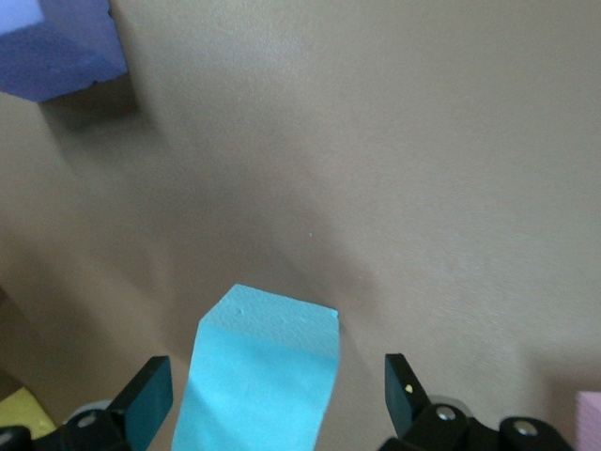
Input: Suppose the image is mirrored top-to-bottom; is the purple block at (59, 44) then positioned lower in it than the yellow block at (22, 409)?
Output: yes
Input: Seen from the camera, does reaching the purple block at (59, 44) from its left put the hand between the light blue block at (264, 366) and the purple block at (59, 44)?
Output: no
Input: Should a hand pushing the yellow block at (22, 409) toward the gripper rest on its right side, camera's view?
Output: no
Input: Sweeping a sheet leftward across the whole view, which ends up covered first: the purple block at (59, 44) or the light blue block at (264, 366)?
Output: the light blue block
Input: If the two objects were slid sideways until they lined up along the camera's line of sight, which would block the other from view, the yellow block at (22, 409) or the light blue block at (264, 366)?
Output: the light blue block
